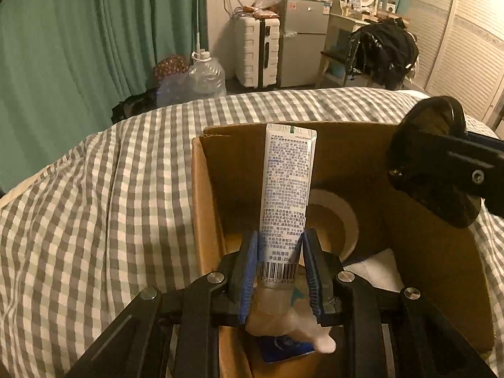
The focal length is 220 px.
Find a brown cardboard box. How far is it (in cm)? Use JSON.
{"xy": [436, 257], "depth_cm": 15.3}
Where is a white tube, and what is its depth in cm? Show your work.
Location: (288, 153)
Opposite edges: (260, 218), (304, 222)
Apparent size = √((304 − 260)² + (222 − 218)²) = 44 px
Real size ≈ 2.5 cm
Distance from the camera = focal length × real size ÷ apparent size = 220 × 2.5 ÷ 44 = 12.5 cm
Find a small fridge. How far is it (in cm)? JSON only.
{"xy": [302, 17], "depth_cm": 136.9}
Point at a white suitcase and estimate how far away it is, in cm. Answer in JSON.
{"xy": [256, 36], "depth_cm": 133.5}
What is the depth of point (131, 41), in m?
1.274
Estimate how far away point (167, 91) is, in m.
1.348
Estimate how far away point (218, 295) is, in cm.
7.4
